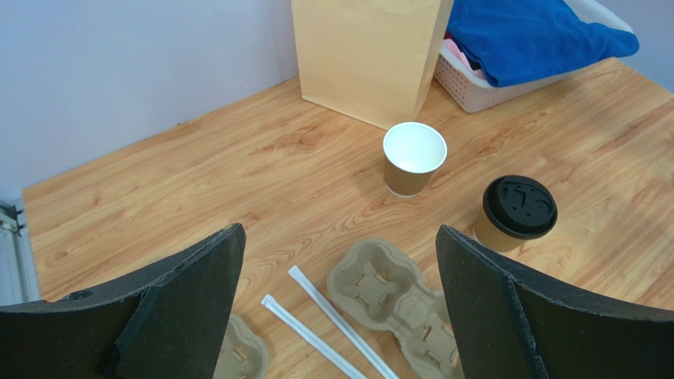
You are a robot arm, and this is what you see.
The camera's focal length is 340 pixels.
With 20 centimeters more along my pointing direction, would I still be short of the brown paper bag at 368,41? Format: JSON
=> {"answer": true}
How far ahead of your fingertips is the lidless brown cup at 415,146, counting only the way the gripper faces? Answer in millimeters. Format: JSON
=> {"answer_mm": 278}
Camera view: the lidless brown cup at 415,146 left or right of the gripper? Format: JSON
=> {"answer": "right"}
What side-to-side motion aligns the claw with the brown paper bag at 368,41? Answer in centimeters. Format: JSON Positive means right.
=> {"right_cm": 3.6}
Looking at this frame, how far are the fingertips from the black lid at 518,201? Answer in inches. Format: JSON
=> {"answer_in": 13.7}
